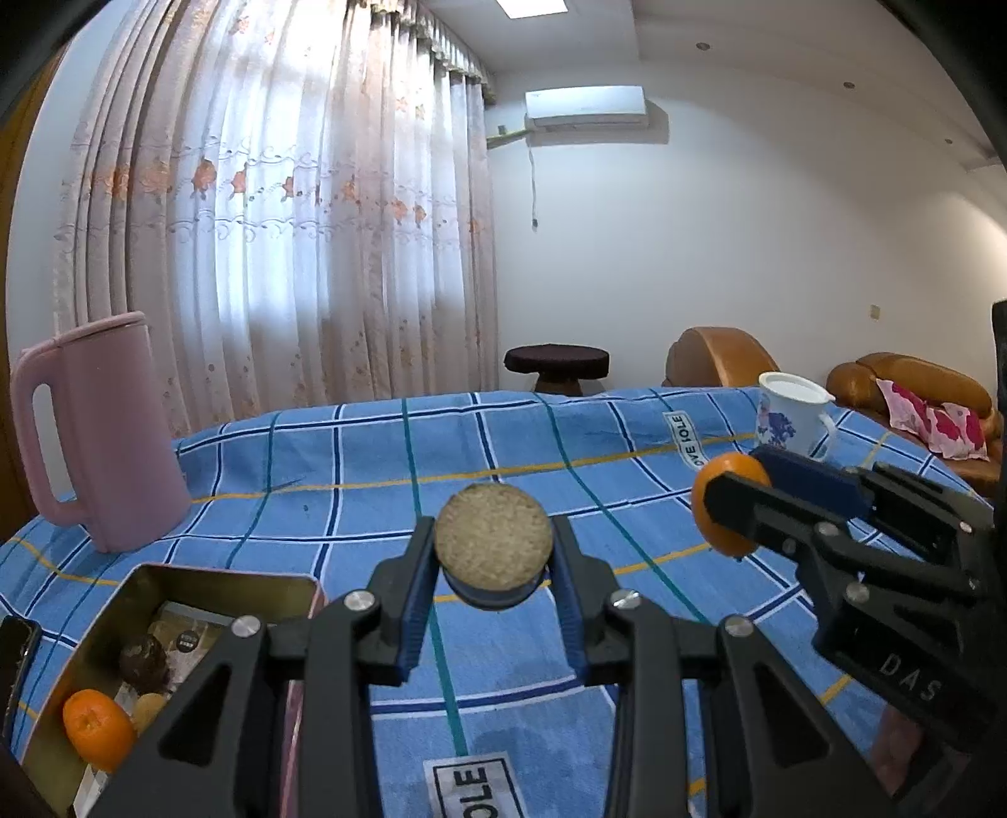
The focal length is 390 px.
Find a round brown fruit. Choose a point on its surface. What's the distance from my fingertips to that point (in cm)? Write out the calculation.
Where the fingertips would meet: pixel (491, 530), depth ≈ 13.1 cm
Round brown fruit: pixel (493, 544), depth ≈ 10.3 cm
Forward = object depth - fingertip depth = 10.3 - 13.1 = -2.8 cm
Right of the fingertips ≈ 0.1 cm
Down from the fingertips ≈ -0.3 cm
Distance = √(forward² + right² + down²) = √((-2.8)² + 0.1² + (-0.3)²) = 2.8 cm
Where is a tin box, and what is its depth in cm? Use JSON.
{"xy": [221, 582], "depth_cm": 17.3}
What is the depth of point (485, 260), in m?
2.299
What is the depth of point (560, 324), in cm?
251.0
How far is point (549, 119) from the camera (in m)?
1.916
